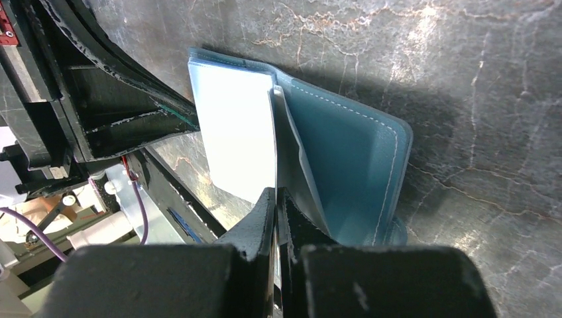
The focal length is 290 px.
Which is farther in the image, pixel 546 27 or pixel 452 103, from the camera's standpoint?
pixel 452 103

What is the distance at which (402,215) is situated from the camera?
0.412 ft

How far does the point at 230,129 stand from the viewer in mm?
188

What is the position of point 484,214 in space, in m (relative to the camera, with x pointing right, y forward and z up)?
(0.072, 0.099, -0.019)

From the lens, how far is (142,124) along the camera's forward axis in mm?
197

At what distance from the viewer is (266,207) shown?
0.111m

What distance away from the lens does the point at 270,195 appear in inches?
5.06

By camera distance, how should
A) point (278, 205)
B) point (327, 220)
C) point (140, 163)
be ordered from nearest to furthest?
point (278, 205) < point (327, 220) < point (140, 163)

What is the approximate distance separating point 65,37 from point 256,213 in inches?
5.27

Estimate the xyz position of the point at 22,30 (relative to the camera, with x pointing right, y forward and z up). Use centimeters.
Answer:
(-10.9, 12.1, 5.5)

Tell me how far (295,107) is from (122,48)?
248mm

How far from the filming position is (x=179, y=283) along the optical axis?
3.1 cm

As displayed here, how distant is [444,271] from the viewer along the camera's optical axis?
0.032 meters

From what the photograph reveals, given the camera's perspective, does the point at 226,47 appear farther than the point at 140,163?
No

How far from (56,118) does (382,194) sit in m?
0.180

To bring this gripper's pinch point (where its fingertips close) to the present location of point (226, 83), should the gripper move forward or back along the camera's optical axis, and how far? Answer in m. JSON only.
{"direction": "forward", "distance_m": 0.021}

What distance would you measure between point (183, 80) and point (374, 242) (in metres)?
0.184

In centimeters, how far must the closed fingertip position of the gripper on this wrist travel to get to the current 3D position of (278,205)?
3.1

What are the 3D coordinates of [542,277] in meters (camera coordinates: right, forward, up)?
(0.087, 0.094, -0.039)

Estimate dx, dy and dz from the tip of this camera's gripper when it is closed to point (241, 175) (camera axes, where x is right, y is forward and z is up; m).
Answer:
(-0.026, 0.057, 0.006)

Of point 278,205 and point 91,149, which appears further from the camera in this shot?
point 91,149

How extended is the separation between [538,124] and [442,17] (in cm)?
4.1

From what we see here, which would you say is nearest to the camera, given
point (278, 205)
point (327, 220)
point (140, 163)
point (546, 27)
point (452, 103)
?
point (546, 27)

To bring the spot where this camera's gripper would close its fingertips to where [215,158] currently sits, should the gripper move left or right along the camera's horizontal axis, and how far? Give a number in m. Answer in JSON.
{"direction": "left", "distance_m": 0.047}

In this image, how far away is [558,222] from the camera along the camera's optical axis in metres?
0.085

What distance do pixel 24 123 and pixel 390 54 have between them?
173 millimetres

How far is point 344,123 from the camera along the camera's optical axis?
12.8 centimetres
